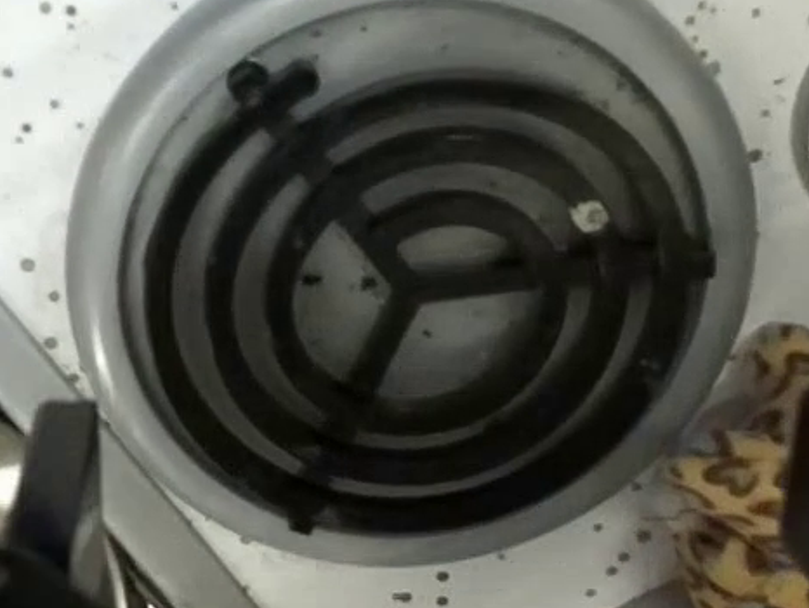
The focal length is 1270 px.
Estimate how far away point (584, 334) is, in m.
0.260
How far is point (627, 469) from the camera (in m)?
0.275
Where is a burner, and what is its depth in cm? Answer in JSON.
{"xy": [445, 212], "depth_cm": 25.0}
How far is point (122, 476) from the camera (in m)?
0.283
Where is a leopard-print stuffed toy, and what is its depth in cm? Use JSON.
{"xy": [754, 594], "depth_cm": 25.3}
